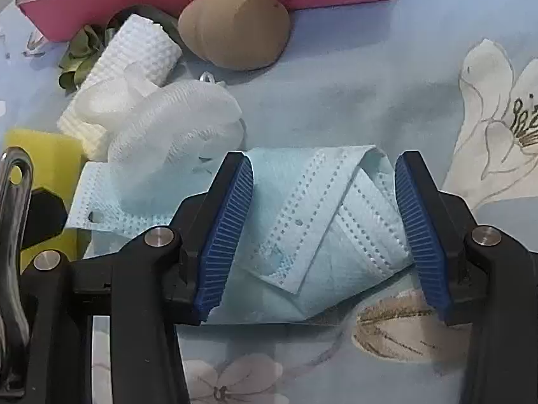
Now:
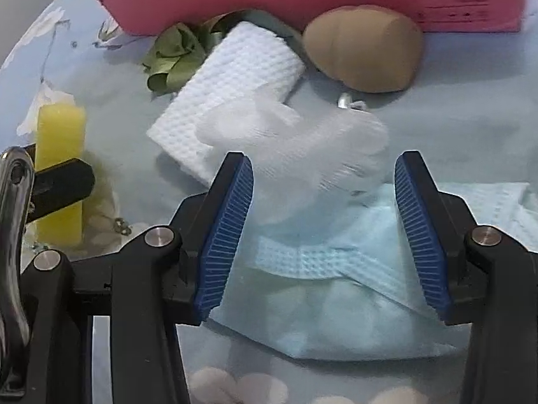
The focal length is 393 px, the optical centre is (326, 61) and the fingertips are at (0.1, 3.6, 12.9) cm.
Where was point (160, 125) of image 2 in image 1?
[60, 114]
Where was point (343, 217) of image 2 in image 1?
[191, 183]
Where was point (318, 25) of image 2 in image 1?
[187, 11]
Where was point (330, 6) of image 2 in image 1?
out of view
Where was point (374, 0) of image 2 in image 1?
out of view
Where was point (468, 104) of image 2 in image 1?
[327, 73]
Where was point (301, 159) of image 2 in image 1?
[154, 130]
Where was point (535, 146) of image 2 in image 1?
[390, 108]
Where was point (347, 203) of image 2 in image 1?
[194, 170]
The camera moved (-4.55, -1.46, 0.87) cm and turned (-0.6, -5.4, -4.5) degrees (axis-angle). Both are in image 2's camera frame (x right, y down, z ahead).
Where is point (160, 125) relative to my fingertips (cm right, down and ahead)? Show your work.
Same point in image 1: (60, 114)
Lens distortion: too large to triangulate
Depth ≈ 17.5 cm
Right of the camera ≈ -7.9 cm
Down from the camera ≈ 3.1 cm
Offset = (right, down, depth) - fingertips = (-7.9, 3.1, 17.5) - (0.1, 3.6, 12.9) = (-8.0, -0.5, 4.6) cm
If I closed now, would that point be between the fingertips? no
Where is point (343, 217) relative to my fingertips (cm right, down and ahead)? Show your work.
Same point in image 1: (191, 183)
Lens distortion: too large to triangulate
Depth ≈ 12.1 cm
Right of the camera ≈ 0.6 cm
Down from the camera ≈ 5.1 cm
Offset = (right, down, depth) - fingertips = (0.6, 5.1, 12.1) - (0.1, 3.6, 12.9) = (0.5, 1.5, -0.8) cm
If I closed now, would that point be between the fingertips? maybe
